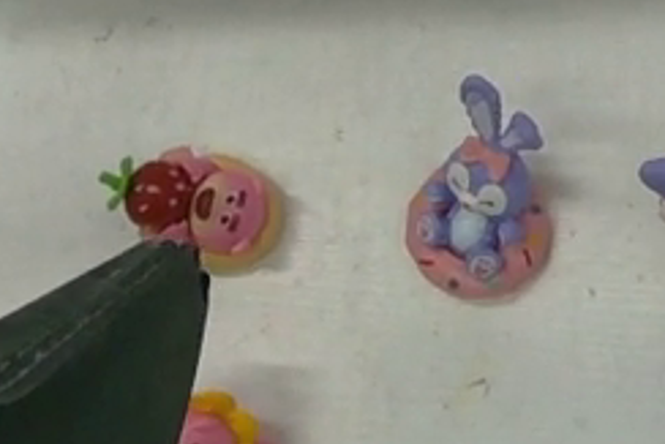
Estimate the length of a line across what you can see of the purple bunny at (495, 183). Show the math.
True size ~ 3.8 cm
Endpoints: (444, 166), (531, 196)
Size in pixels = sqrt((531 - 444)**2 + (196 - 166)**2) = 92 px
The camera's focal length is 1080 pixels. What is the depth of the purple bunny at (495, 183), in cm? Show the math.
Depth = focal length * true size / size in pixels = 1080 * 3.8 / 92 = 44.6 cm
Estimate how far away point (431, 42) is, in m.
0.511
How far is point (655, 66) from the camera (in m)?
0.484
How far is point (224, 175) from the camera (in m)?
0.480
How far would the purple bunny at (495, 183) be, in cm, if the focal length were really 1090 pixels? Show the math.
Depth = focal length * true size / size in pixels = 1090 * 3.8 / 92 = 45.0 cm
